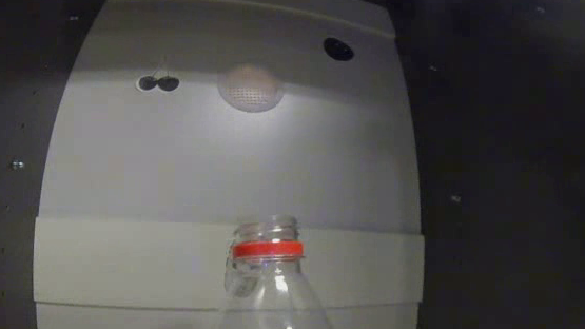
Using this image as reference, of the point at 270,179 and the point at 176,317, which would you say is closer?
the point at 176,317

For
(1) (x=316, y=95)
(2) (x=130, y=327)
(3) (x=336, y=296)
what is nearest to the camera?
(2) (x=130, y=327)

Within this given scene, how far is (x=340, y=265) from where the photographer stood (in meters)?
0.270

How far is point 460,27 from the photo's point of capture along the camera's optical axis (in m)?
0.300

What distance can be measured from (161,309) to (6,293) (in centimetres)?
11.9

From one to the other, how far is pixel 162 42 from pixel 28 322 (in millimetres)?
302

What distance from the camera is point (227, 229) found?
0.811ft

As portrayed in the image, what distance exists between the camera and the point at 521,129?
0.742ft

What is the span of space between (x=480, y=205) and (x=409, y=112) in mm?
147

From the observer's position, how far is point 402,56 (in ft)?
1.304

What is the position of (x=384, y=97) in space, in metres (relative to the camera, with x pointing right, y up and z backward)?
(0.099, 0.087, -0.355)

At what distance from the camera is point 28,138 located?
19.4 cm

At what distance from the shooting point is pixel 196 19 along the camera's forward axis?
317 millimetres

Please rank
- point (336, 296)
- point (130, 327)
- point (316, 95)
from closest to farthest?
point (130, 327) → point (336, 296) → point (316, 95)

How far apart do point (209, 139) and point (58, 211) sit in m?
0.141

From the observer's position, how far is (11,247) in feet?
0.533

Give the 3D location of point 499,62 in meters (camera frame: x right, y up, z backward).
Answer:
(0.182, 0.118, -0.251)

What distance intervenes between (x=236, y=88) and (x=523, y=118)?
0.245m

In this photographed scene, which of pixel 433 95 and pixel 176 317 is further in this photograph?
pixel 433 95

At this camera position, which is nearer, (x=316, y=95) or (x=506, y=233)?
(x=506, y=233)

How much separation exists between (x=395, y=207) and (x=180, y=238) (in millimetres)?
201

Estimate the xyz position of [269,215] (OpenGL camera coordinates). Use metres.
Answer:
(-0.019, -0.047, -0.271)

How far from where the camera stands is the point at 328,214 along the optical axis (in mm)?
288
